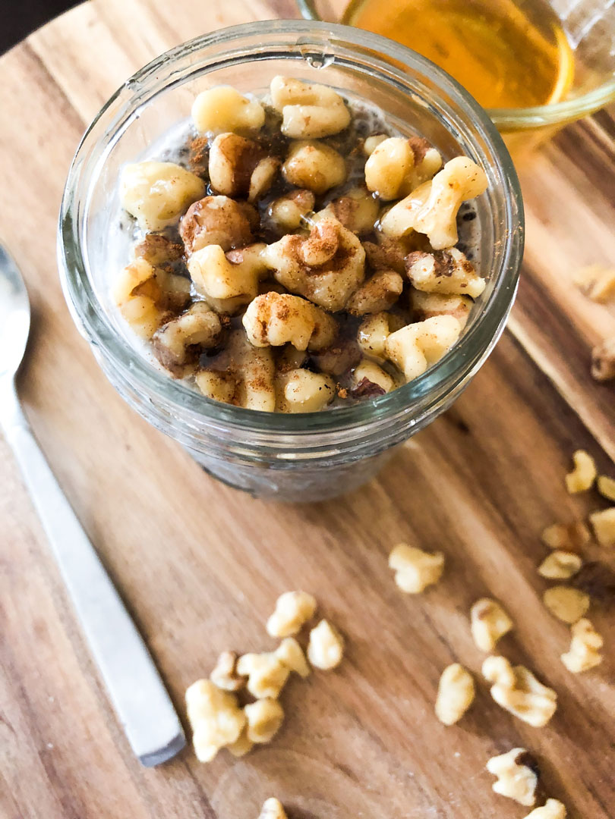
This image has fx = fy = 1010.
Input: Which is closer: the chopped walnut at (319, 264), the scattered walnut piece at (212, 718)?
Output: the chopped walnut
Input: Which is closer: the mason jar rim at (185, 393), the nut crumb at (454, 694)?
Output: the mason jar rim
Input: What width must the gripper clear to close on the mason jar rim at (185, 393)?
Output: 3 in
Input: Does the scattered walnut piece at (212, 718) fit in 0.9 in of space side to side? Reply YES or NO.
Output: YES
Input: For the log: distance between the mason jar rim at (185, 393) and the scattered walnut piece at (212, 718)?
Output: 3 in
